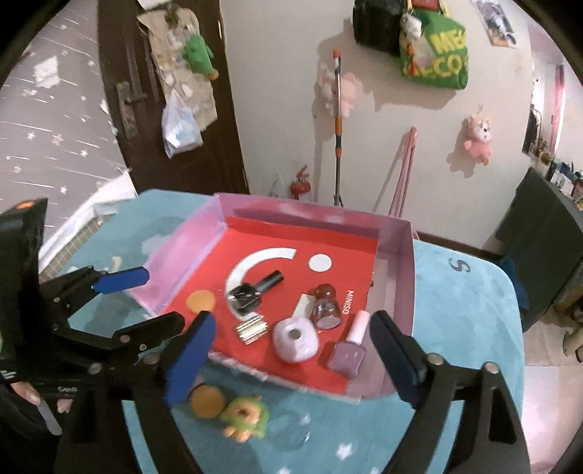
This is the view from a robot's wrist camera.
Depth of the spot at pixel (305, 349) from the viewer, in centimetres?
21.0 centimetres.
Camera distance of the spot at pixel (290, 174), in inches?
54.6 inches.
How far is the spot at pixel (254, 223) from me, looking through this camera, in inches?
14.0 inches.
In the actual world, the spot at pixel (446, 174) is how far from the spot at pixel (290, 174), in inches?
37.7 inches.
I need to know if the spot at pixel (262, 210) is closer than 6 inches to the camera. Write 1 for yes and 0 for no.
0
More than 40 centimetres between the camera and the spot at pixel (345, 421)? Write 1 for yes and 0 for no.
0
